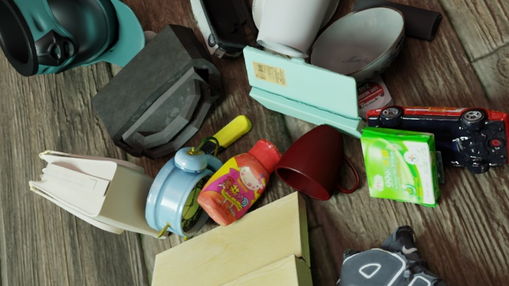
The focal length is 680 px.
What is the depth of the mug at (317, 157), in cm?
95.3
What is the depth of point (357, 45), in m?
0.953
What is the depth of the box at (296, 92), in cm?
96.5
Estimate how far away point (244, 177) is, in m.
0.962
